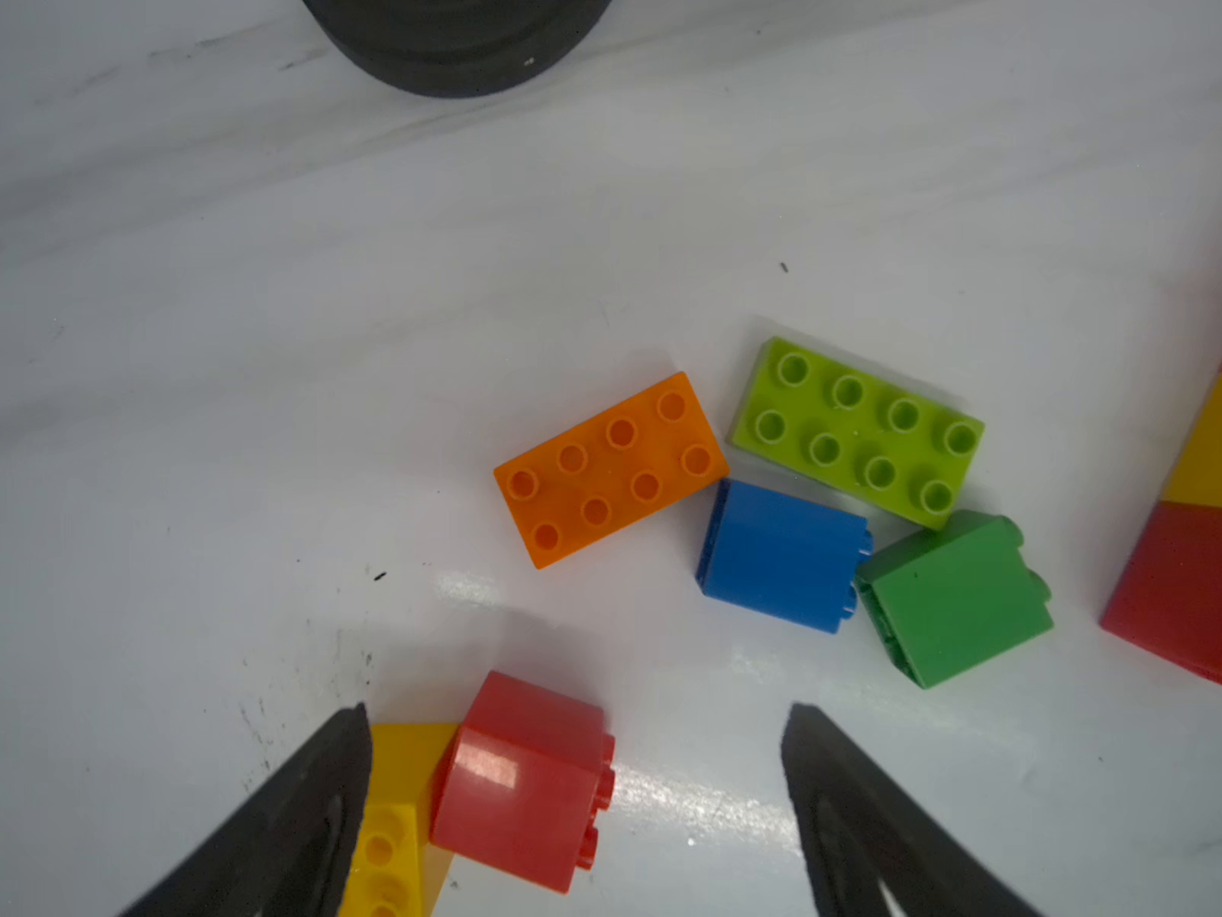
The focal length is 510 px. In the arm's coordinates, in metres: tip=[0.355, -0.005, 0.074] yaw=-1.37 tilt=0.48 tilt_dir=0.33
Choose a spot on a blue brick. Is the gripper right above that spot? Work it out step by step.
Blue brick: pixel (781, 556)
Where the gripper would land: (594, 620)
Offset right in the image ≈ 0.052 m
Offset up in the image ≈ 0.022 m
Image right, in the arm's axes = (cos(yaw), sin(yaw)) = (cos(-1.37), sin(-1.37)) = (0.199, -0.980)
Image up, in the arm's axes = (-sin(yaw), cos(yaw)) = (0.980, 0.199)
Move = offset right × image right + offset up × image up = 0.052 × (0.199, -0.980) + 0.022 × (0.980, 0.199) = (0.032, -0.047) m
New position = tip + move = (0.355, -0.005) + (0.032, -0.047) = (0.387, -0.052) m
Length of the move = √(0.032² + (-0.047)²) = 0.057 m
Lined up (within 0.02 m)? 0.057 ≥ 0.02, so no
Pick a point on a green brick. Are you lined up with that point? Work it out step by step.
Green brick: pixel (955, 598)
Where the gripper would land: (594, 620)
Offset right in the image ≈ 0.098 m
Offset up in the image ≈ 0.012 m
Image right, in the arm's axes = (cos(yaw), sin(yaw)) = (cos(-1.37), sin(-1.37)) = (0.199, -0.980)
Image up, in the arm's axes = (-sin(yaw), cos(yaw)) = (0.980, 0.199)
Move = offset right × image right + offset up × image up = 0.098 × (0.199, -0.980) + 0.012 × (0.980, 0.199) = (0.031, -0.094) m
New position = tip + move = (0.355, -0.005) + (0.031, -0.094) = (0.386, -0.099) m
Length of the move = √(0.031² + (-0.094)²) = 0.099 m
Lined up (within 0.02 m)? 0.099 ≥ 0.02, so no
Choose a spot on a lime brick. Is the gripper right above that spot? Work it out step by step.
Lime brick: pixel (855, 432)
Where the gripper would land: (594, 620)
Offset right in the image ≈ 0.074 m
Offset up in the image ≈ 0.053 m
Image right, in the arm's axes = (cos(yaw), sin(yaw)) = (cos(-1.37), sin(-1.37)) = (0.199, -0.980)
Image up, in the arm's axes = (-sin(yaw), cos(yaw)) = (0.980, 0.199)
Move = offset right × image right + offset up × image up = 0.074 × (0.199, -0.980) + 0.053 × (0.980, 0.199) = (0.067, -0.062) m
New position = tip + move = (0.355, -0.005) + (0.067, -0.062) = (0.422, -0.067) m
Length of the move = √(0.067² + (-0.062)²) = 0.091 m
Lined up (within 0.02 m)? 0.091 ≥ 0.02, so no
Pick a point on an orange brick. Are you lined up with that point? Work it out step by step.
Orange brick: pixel (611, 468)
Where the gripper would land: (594, 620)
Offset right in the image ≈ 0.006 m
Offset up in the image ≈ 0.045 m
Image right, in the arm's axes = (cos(yaw), sin(yaw)) = (cos(-1.37), sin(-1.37)) = (0.199, -0.980)
Image up, in the arm's axes = (-sin(yaw), cos(yaw)) = (0.980, 0.199)
Move = offset right × image right + offset up × image up = 0.006 × (0.199, -0.980) + 0.045 × (0.980, 0.199) = (0.045, 0.003) m
New position = tip + move = (0.355, -0.005) + (0.045, 0.003) = (0.400, -0.002) m
Length of the move = √(0.045² + 0.003²) = 0.045 m
Lined up (within 0.02 m)? 0.045 ≥ 0.02, so no
